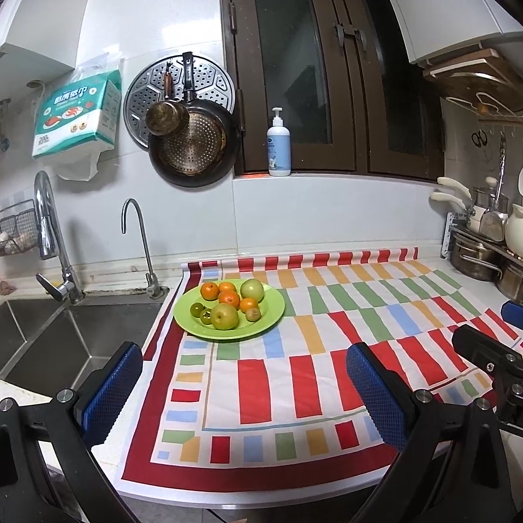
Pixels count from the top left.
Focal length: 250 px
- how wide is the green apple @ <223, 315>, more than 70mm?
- No
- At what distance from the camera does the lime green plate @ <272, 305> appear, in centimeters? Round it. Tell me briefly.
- From the viewpoint of this photo, the lime green plate @ <272, 305> is 48cm away.
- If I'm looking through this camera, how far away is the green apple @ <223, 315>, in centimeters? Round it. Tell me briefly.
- From the lens, the green apple @ <223, 315> is about 41cm away.
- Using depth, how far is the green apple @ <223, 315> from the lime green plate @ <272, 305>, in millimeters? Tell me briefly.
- The distance from the green apple @ <223, 315> to the lime green plate @ <272, 305> is 114mm.
